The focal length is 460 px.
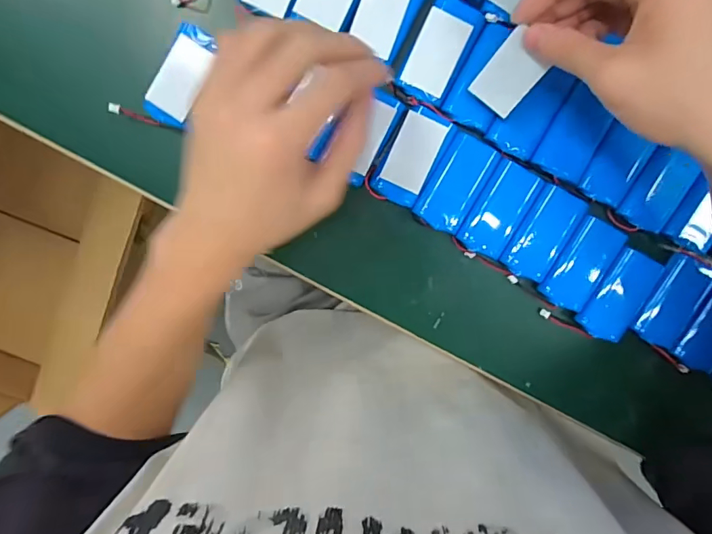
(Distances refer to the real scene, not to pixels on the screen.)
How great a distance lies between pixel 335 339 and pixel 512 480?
0.609 ft

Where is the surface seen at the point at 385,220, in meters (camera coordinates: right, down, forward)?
(0.023, -0.036, 0.350)

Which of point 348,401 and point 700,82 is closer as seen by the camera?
point 700,82

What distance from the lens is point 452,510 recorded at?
0.232 m

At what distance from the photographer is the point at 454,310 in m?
0.352

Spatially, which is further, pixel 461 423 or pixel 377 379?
pixel 377 379

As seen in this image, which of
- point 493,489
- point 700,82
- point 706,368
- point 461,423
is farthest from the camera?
point 706,368

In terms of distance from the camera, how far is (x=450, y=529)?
0.731 feet

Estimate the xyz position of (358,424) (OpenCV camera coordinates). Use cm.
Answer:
(0.2, 10.1, 29.8)

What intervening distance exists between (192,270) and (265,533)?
0.145 m

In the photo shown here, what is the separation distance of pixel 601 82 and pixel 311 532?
10.31 inches

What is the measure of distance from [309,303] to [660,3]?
0.392 meters

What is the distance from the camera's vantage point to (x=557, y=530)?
0.744 feet

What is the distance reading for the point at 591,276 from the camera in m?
0.328

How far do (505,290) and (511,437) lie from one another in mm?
105

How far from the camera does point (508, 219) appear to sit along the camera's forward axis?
0.325m

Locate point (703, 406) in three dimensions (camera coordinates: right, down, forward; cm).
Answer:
(26.7, 10.8, 34.3)

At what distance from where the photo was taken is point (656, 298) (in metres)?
0.329

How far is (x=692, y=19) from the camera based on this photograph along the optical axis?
7.49 inches

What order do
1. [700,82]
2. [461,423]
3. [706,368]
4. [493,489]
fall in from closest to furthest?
[700,82], [493,489], [461,423], [706,368]

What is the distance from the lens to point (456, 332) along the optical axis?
355 mm

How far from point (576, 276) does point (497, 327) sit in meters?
0.070

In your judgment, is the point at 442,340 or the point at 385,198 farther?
the point at 442,340
